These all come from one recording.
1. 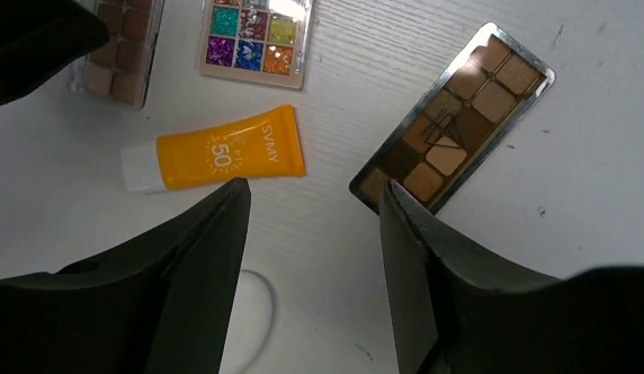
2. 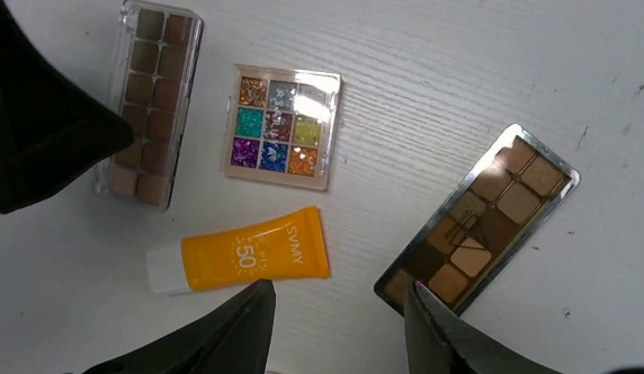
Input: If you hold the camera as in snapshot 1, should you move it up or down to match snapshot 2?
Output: up
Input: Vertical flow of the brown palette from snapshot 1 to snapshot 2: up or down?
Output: down
